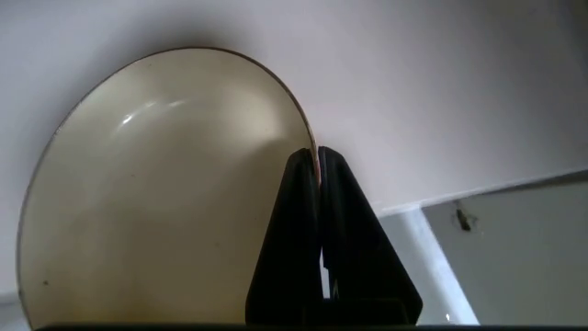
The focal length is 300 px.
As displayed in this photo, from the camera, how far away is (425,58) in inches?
6.77

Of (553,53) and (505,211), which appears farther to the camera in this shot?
(505,211)

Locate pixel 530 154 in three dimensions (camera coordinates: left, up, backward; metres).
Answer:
(-0.124, 0.006, -0.155)

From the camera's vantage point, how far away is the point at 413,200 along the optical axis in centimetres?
15.9

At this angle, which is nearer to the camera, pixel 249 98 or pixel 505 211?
pixel 249 98

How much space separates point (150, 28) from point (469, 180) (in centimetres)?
21.8

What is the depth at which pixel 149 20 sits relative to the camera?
0.200 meters

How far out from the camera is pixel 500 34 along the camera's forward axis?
169mm

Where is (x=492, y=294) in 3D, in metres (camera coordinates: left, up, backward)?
(-0.214, -0.139, -0.320)

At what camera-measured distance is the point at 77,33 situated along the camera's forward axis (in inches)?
8.09

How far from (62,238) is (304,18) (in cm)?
18.6

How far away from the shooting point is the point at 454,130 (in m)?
0.163

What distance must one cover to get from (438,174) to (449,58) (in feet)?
0.223

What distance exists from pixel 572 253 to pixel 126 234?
0.907 ft

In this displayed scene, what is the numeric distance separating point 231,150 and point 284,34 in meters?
0.082

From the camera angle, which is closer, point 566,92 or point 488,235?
point 566,92

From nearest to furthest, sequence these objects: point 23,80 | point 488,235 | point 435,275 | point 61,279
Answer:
point 61,279 → point 23,80 → point 488,235 → point 435,275

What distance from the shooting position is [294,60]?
0.599 ft

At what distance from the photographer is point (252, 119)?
162 millimetres

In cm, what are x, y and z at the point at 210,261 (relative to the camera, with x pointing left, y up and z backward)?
(4.5, -5.2, -16.1)

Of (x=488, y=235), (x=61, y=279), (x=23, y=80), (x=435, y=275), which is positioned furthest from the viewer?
(x=435, y=275)

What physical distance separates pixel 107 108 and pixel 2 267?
0.116m

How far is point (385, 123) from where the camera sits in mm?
168
